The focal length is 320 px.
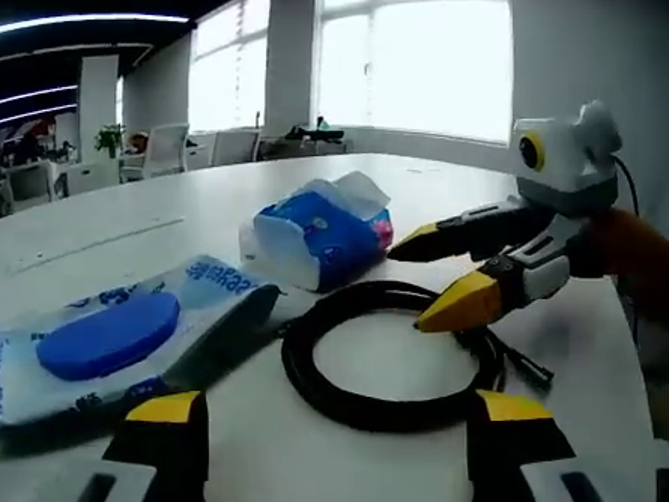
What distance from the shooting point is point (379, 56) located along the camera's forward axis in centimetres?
213.5

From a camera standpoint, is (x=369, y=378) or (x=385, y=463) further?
(x=369, y=378)

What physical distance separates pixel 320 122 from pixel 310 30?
1.022 metres

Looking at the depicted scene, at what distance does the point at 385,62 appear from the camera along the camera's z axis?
2126 mm

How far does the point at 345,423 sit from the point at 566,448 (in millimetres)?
105

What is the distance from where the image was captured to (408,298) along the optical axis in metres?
0.233

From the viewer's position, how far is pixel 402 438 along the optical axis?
130 mm

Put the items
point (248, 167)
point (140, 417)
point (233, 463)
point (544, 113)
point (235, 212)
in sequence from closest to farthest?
point (140, 417) → point (233, 463) → point (235, 212) → point (248, 167) → point (544, 113)

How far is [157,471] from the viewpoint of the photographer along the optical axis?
0.182 ft

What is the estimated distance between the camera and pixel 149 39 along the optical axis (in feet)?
11.405

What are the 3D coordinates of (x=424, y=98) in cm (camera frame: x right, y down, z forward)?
(64.1, -109.8, 203.3)

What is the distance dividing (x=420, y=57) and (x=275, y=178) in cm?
182.5

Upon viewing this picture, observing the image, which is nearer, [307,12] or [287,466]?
[287,466]

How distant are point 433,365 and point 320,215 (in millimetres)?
159

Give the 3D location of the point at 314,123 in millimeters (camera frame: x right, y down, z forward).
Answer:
(-174, -1089, 2577)

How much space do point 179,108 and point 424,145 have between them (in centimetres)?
345.3

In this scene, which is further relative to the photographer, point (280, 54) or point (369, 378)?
point (280, 54)

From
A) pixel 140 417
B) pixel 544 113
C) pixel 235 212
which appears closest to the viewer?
pixel 140 417

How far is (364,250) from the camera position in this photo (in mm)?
294

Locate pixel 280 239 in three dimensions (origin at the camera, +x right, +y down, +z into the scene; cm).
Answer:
(-4.5, -0.9, 26.4)

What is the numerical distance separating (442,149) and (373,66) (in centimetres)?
89.6

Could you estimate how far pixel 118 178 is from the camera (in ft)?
7.552

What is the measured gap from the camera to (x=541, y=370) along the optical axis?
154 millimetres
